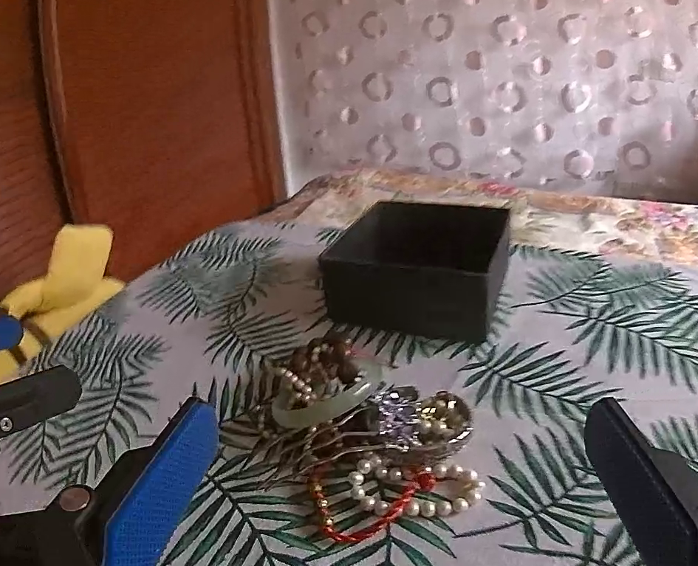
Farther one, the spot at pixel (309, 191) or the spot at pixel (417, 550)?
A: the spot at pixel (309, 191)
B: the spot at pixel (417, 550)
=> A
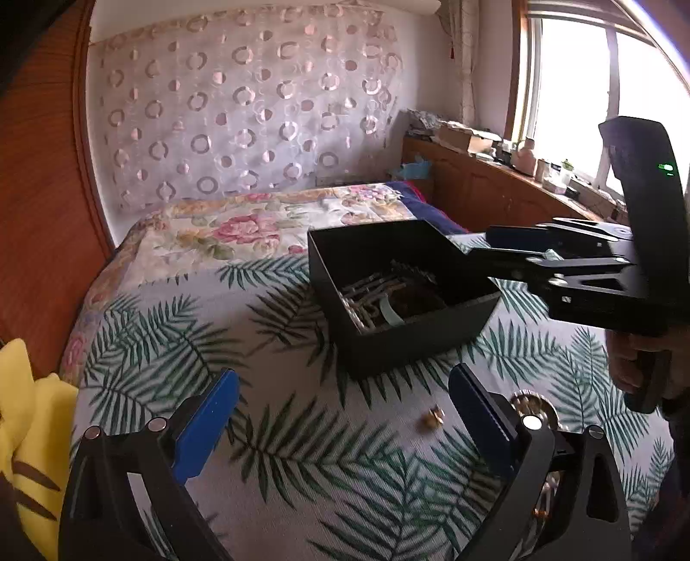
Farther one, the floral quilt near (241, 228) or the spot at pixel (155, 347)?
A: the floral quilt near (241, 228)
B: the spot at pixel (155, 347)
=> A
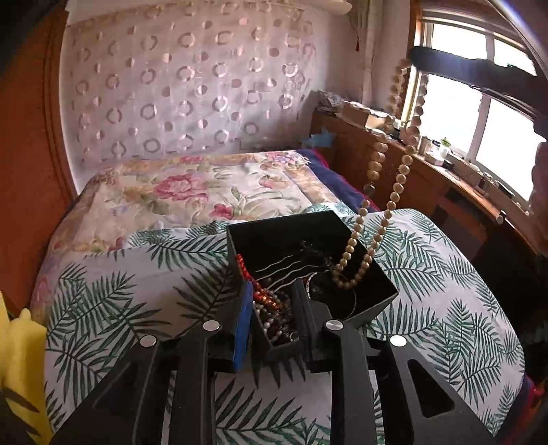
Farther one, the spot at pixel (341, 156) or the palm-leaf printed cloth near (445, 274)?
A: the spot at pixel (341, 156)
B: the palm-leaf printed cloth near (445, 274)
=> A
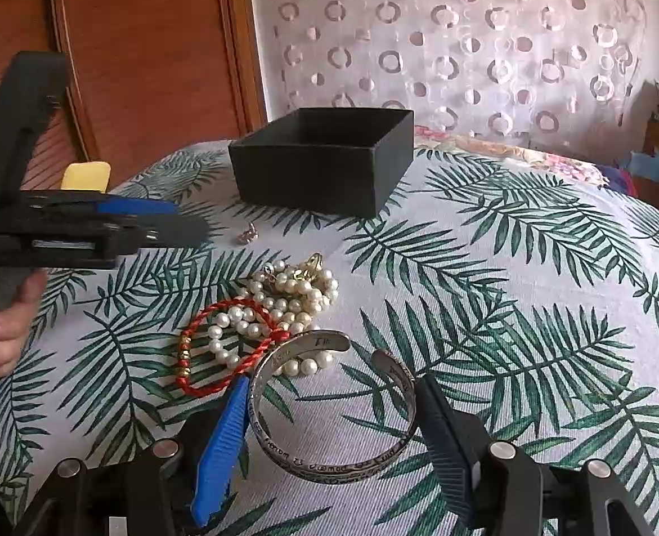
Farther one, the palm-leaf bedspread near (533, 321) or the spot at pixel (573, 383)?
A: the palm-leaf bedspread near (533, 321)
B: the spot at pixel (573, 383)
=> A
